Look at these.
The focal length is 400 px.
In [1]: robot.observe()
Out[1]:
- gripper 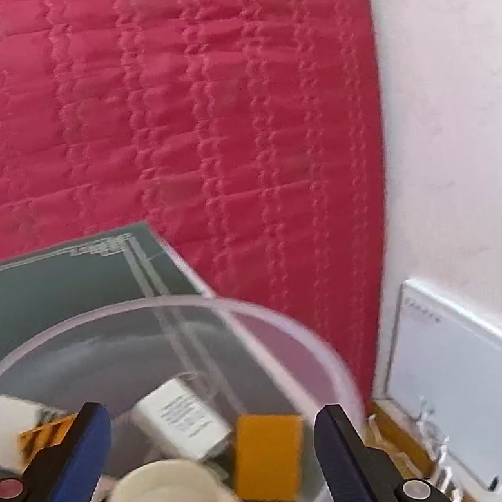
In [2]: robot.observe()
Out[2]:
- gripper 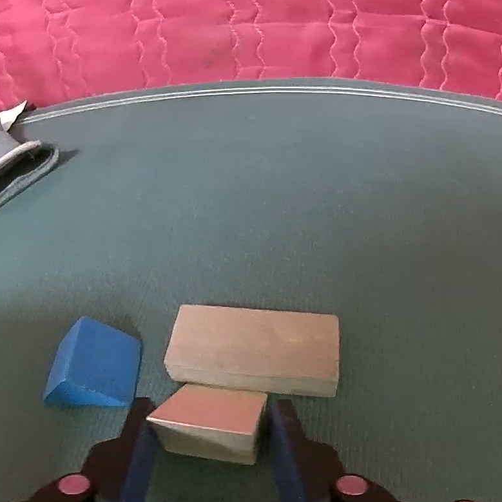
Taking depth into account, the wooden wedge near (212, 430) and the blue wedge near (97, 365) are 53 mm apart.
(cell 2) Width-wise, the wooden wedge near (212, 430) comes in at 32 mm.
